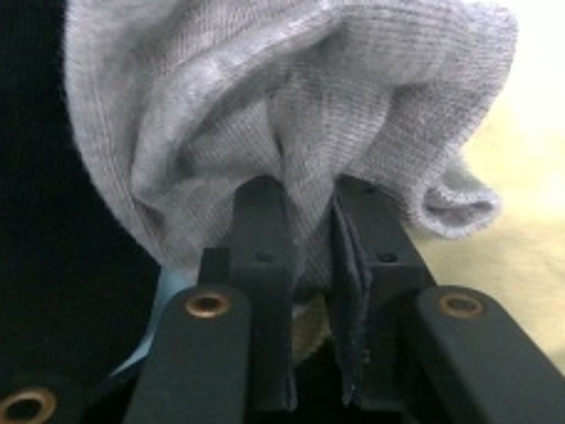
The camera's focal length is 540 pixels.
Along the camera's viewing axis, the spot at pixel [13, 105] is 89 mm out.
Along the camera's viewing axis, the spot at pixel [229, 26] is 73 mm out.
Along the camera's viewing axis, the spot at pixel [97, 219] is 92 mm out.
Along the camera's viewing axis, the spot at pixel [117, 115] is 73 mm out.
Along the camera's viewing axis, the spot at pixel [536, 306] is 100 mm out.
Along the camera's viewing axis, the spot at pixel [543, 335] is 100 mm out.
